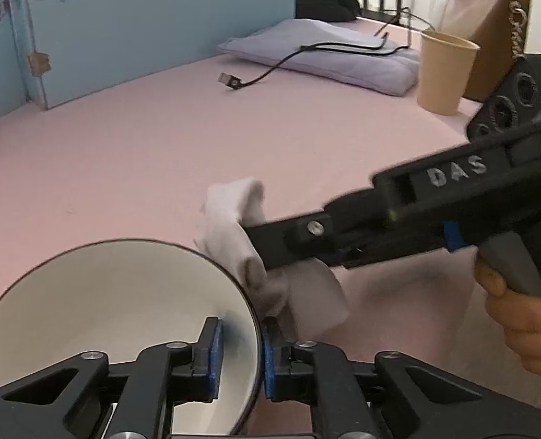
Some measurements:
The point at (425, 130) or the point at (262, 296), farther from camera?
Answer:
point at (425, 130)
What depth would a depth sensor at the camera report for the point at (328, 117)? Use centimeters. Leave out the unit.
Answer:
40.8
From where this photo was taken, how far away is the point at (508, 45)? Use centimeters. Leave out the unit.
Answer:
44.3
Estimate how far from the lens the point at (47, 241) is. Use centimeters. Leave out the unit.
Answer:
24.1
